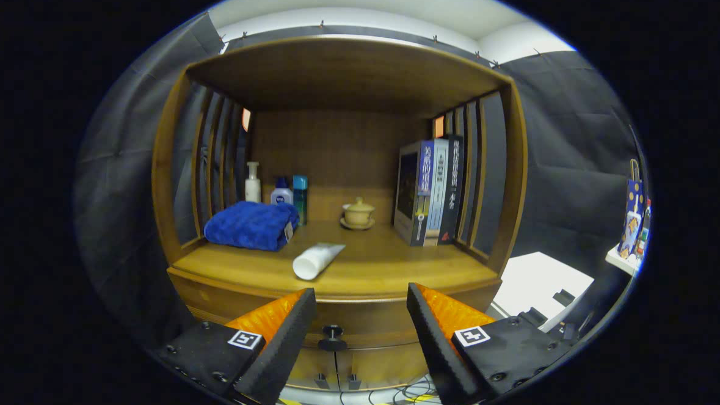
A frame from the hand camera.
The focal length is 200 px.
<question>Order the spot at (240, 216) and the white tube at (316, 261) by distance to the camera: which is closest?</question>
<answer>The white tube at (316, 261)</answer>
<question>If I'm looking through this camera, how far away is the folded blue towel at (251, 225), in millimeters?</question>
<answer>350 mm</answer>
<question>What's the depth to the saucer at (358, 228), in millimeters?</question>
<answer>517 mm</answer>
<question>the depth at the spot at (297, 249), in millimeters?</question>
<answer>376 mm</answer>
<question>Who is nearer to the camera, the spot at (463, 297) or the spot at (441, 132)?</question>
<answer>The spot at (463, 297)</answer>
